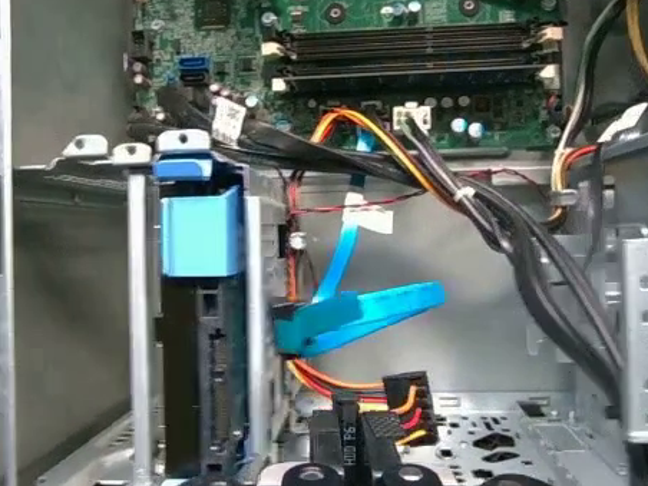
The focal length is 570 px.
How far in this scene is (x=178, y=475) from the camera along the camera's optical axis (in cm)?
18.9

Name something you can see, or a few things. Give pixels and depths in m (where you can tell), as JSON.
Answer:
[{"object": "disk", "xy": [199, 370], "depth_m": 0.191}, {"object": "flat blue data cable", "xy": [363, 313]}, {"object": "black power connector", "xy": [409, 406], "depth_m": 0.188}]

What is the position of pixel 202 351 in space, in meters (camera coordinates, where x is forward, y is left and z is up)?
(0.191, 0.040, -0.036)

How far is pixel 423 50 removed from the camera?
30.8 centimetres

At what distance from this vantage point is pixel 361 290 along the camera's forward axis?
34.0 cm

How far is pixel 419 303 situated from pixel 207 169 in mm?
90

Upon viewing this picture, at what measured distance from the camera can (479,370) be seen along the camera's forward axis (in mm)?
336

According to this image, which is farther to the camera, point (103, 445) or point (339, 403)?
point (103, 445)

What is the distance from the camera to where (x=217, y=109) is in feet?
0.83

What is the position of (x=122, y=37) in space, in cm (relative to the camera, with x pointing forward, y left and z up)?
(31.6, 11.4, 11.7)

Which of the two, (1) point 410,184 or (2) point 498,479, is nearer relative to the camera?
(2) point 498,479

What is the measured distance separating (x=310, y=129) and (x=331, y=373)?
144 millimetres

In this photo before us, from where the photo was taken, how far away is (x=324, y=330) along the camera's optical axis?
0.769 ft

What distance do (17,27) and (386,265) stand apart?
22.2 cm

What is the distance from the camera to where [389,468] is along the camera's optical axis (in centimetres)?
12.2

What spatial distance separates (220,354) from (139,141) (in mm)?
176

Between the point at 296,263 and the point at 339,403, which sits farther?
the point at 296,263

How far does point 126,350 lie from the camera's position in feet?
1.05
